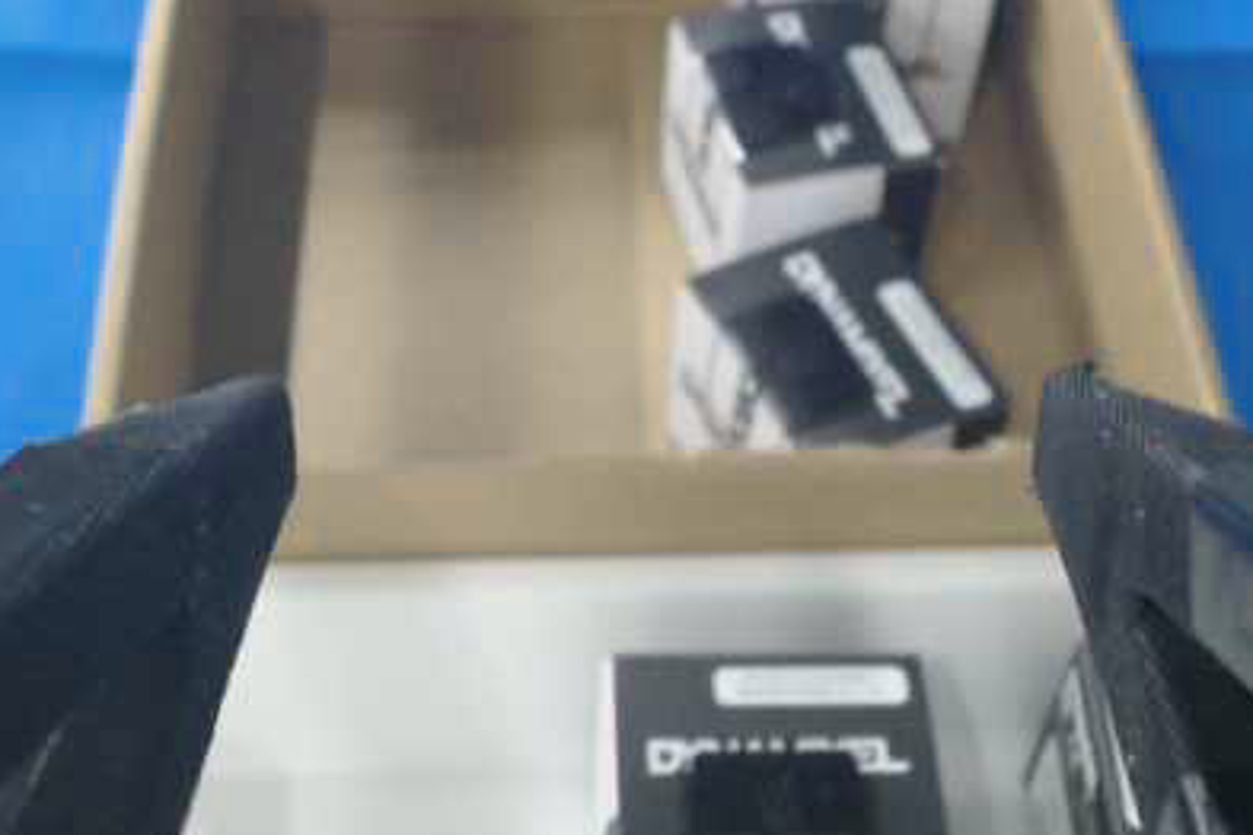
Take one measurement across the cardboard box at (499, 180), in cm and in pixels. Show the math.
True size ~ 22.1 cm
Opposite edges: (120, 179), (1162, 183)
Size in pixels = sqrt((1162 - 120)**2 + (183 - 179)**2) = 1042 px
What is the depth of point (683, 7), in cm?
56.5
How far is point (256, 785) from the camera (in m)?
0.416
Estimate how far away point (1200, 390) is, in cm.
40.8
